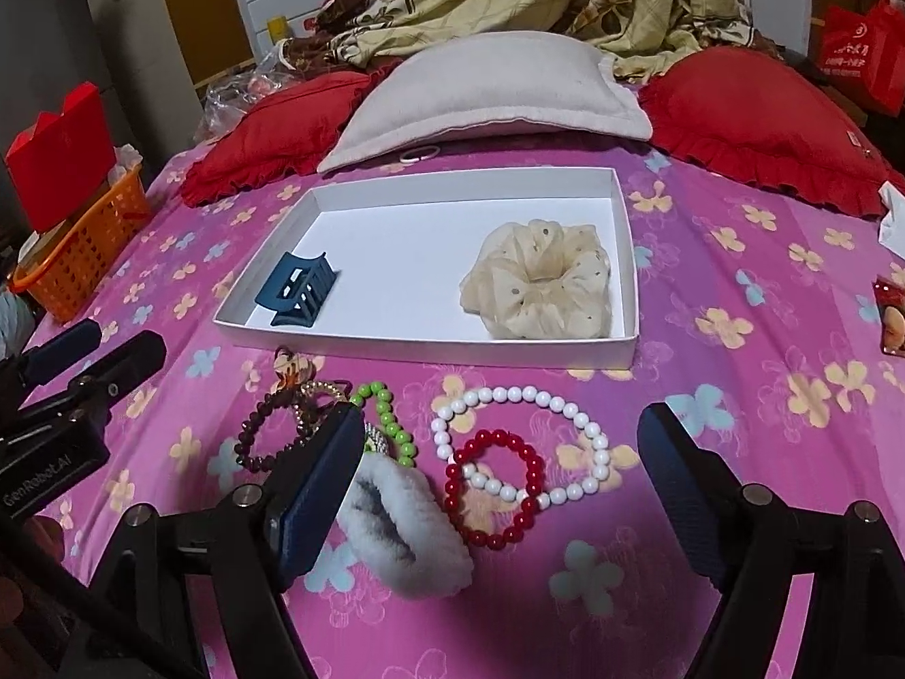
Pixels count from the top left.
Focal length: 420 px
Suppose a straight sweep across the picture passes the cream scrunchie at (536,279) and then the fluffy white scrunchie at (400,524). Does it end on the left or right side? left
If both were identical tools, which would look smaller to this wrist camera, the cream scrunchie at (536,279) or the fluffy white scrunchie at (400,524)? the cream scrunchie
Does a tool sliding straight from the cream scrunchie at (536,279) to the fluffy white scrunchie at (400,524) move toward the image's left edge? yes
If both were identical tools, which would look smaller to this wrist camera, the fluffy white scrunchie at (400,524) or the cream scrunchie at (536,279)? the cream scrunchie
